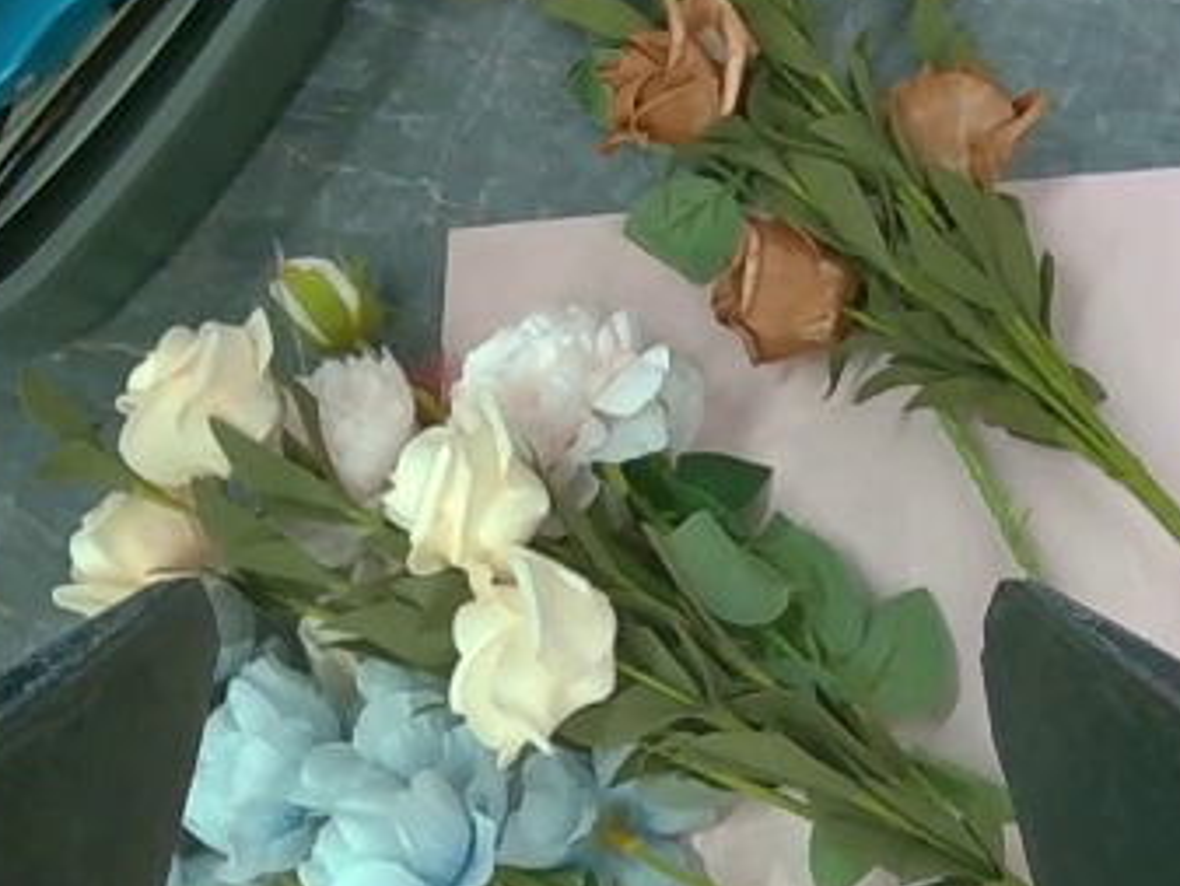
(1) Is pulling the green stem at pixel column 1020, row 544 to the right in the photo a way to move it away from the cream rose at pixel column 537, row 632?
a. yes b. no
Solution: a
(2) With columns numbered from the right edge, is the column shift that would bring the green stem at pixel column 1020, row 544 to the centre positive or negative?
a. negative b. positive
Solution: b
